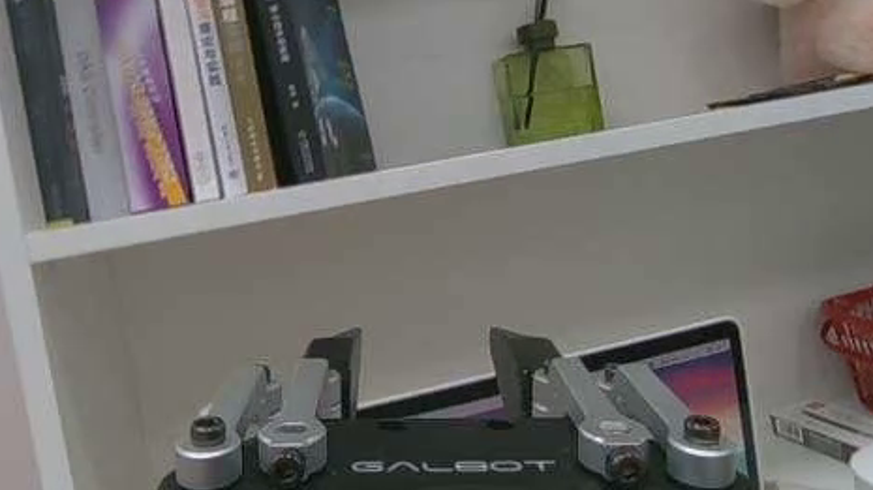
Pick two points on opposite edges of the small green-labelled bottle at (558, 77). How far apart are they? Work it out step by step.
Actual size ≈ 9.7 cm
Endpoints: (496, 88), (594, 71)
Size in the image = √((594 - 496)² + (88 - 71)²) = 99 px
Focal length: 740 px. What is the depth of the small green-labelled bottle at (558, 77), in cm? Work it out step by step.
Depth = focal length × actual size / size in the image = 740 × 9.7 / 99 = 72.5 cm
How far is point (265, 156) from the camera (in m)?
0.512
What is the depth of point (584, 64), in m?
0.723
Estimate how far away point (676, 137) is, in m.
0.483
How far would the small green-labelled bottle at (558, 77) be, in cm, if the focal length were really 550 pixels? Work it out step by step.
Depth = focal length × actual size / size in the image = 550 × 9.7 / 99 = 53.9 cm
